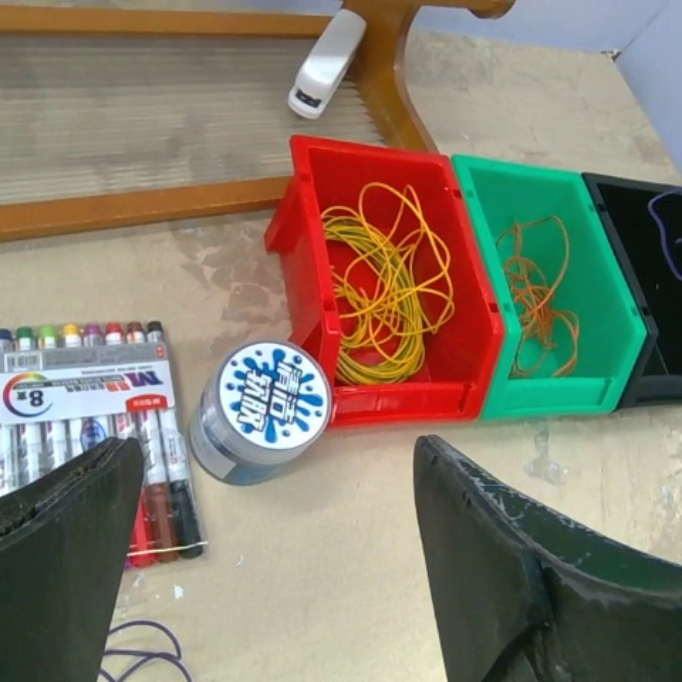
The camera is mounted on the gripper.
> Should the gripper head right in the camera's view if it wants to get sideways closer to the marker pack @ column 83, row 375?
no
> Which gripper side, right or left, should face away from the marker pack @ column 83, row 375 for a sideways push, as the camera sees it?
right
